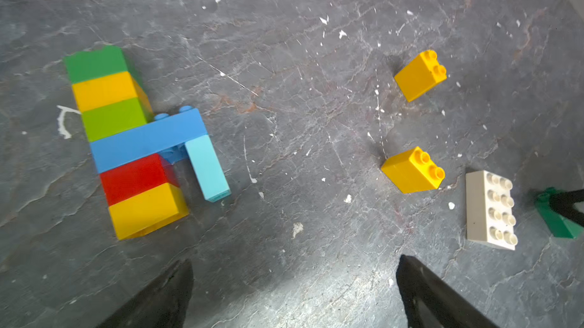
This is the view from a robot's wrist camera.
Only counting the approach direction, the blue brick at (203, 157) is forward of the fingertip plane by 6.1 cm.
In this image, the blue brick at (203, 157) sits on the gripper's left.
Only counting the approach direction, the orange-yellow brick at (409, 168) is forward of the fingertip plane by 8.9 cm.
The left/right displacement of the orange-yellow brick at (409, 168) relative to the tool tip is 9.4 cm to the right.
